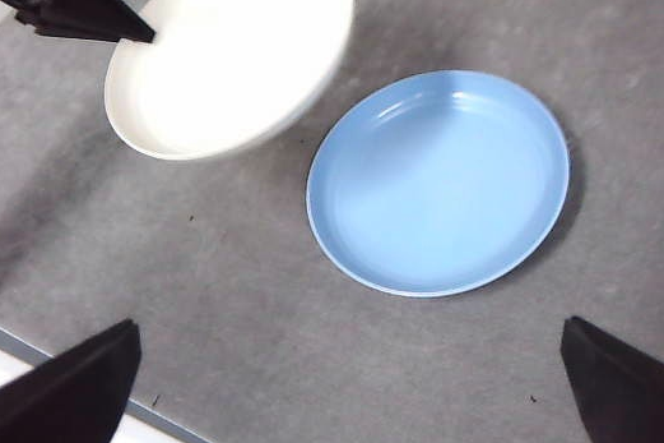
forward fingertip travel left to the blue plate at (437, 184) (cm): 32.1
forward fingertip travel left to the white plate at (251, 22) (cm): 35.0
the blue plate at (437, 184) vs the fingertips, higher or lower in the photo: higher
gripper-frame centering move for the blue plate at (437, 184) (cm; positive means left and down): -6.8, 8.1
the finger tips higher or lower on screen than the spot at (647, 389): higher
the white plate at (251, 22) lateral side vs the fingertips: left
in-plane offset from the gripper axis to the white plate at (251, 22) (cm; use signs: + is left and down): 7.5, -3.9
